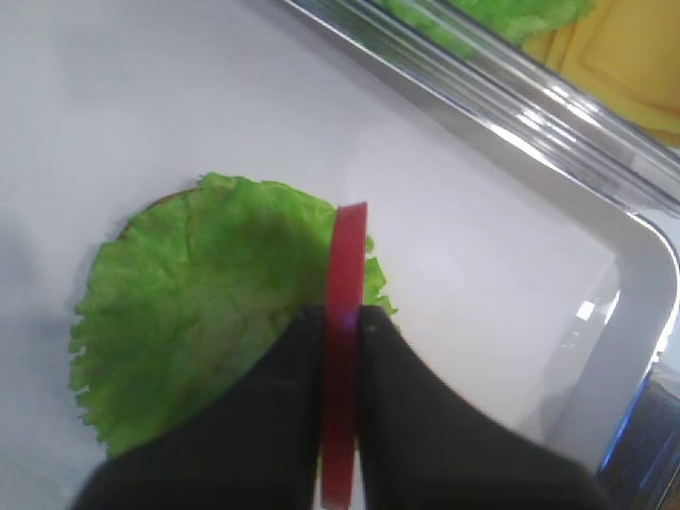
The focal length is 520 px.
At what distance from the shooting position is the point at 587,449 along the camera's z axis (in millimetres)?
210

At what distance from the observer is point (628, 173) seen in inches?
8.06

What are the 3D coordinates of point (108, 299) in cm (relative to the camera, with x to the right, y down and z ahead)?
(-8.2, 2.1, 18.2)

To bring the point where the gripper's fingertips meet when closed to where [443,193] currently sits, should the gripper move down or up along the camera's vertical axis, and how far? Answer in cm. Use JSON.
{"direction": "up", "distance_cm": 4.4}

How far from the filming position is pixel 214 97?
0.204 meters

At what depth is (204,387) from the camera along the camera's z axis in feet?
0.613

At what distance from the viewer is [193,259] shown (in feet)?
0.618

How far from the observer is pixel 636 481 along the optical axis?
0.593ft

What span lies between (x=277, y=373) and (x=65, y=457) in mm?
158

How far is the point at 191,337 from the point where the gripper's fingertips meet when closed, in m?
0.085

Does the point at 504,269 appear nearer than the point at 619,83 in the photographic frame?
No

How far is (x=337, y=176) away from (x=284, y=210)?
0.032m

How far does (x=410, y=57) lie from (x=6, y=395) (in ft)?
0.656

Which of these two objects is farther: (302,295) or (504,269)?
(504,269)

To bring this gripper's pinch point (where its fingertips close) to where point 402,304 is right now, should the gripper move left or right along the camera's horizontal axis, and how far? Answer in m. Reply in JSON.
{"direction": "right", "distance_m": 0.025}

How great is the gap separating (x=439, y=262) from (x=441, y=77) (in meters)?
0.075

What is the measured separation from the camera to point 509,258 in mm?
223

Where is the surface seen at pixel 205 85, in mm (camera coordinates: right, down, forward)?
(-54, -60, 203)

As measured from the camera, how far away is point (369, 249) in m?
0.202

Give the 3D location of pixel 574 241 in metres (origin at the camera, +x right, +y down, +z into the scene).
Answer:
(0.101, 0.001, 0.228)

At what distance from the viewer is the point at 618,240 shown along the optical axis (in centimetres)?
22.7

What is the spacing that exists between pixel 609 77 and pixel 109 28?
0.189 metres

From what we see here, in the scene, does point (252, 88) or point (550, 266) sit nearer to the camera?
point (252, 88)

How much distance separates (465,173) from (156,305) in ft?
0.438

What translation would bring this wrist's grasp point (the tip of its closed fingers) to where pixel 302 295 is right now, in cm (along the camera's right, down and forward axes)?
(-1.5, -0.4, 7.2)
